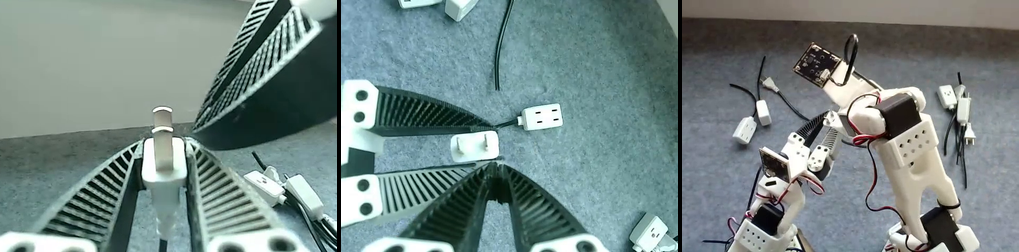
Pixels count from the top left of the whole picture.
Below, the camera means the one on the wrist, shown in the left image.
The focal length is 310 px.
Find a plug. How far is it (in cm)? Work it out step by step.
Position in the image: (163, 166)
Edges: (141, 173), (187, 173)
Apparent size = 187 − 141 = 46 px
True size ≈ 1.6 cm
Distance from the camera = focal length × true size ÷ apparent size = 310 × 1.6 ÷ 46 = 10.8 cm
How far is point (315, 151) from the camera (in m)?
0.56
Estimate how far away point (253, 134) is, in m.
0.09
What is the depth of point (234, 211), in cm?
8.8
